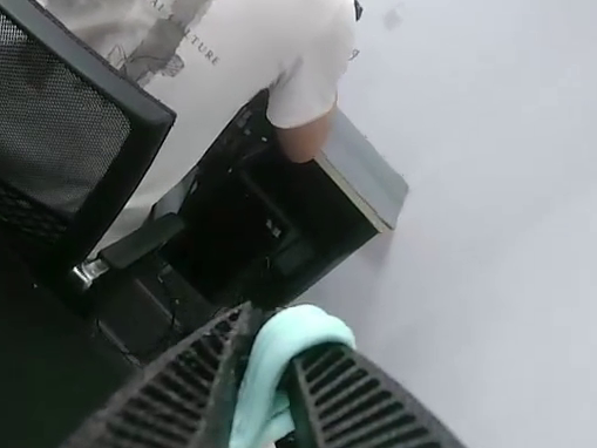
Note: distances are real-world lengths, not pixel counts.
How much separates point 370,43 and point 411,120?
0.296 metres

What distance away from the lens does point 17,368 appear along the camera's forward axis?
0.418m

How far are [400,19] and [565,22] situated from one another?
502mm

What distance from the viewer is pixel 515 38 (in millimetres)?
1684

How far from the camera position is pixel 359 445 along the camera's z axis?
0.087m

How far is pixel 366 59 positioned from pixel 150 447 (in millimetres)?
1882

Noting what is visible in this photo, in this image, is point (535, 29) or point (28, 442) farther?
point (535, 29)

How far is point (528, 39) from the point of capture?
65.77 inches

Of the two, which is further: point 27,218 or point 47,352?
point 27,218

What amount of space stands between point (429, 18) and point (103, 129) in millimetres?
1473

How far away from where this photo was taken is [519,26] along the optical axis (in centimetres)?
167.6

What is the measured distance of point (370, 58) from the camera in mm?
1843

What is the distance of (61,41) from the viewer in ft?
1.543

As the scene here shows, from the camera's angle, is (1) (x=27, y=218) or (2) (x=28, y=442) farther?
(1) (x=27, y=218)

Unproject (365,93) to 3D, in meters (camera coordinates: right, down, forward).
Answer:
(0.235, -0.460, 1.872)

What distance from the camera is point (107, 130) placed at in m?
0.554

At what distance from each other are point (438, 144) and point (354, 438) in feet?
5.970

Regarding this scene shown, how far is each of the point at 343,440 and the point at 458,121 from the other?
5.968 ft

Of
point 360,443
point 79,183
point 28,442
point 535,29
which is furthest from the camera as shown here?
point 535,29

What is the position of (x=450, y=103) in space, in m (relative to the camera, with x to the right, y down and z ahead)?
(0.511, -0.403, 1.787)

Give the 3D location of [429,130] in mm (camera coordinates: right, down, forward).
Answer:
(450, -320, 1826)

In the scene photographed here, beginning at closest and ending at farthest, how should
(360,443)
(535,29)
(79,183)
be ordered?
(360,443) < (79,183) < (535,29)

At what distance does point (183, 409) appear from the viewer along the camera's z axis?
3.66 inches
